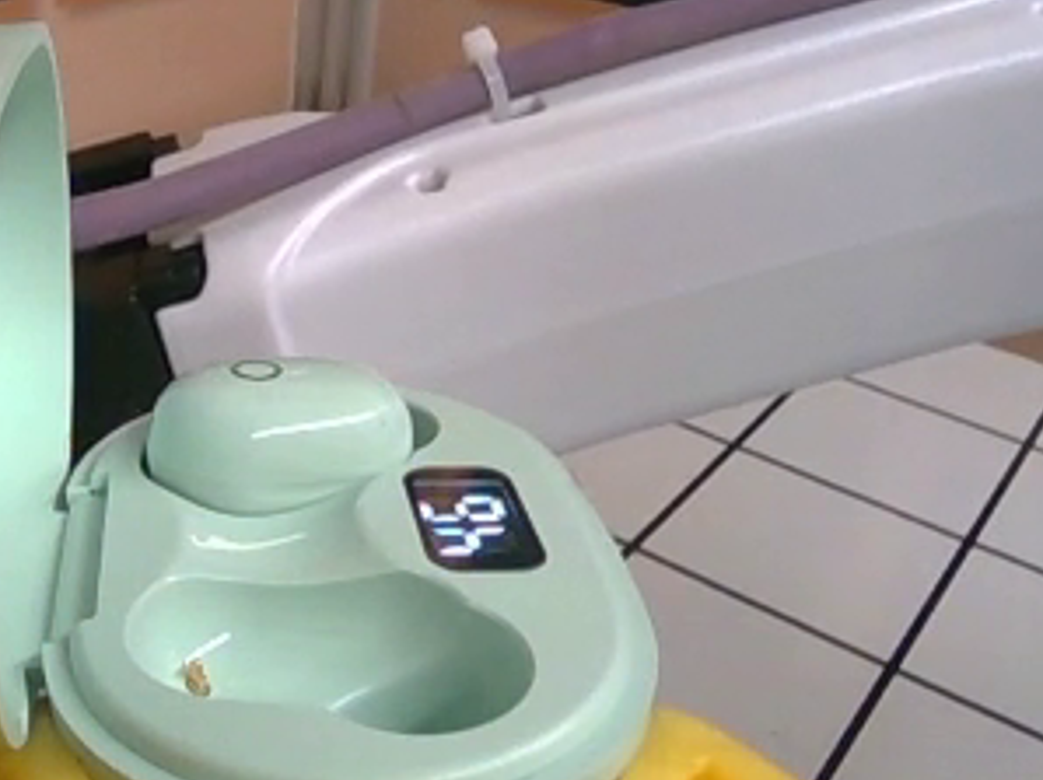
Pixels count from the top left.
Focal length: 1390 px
The physical length of the earbud at (246, 435) comes to roughly 21 millimeters.
Measured point to point, the pale mint charging case at (264, 561) and the display at (474, 522) are 16 millimeters apart.
The z-distance from the camera to the earbud at (246, 435) is 105 millimeters.
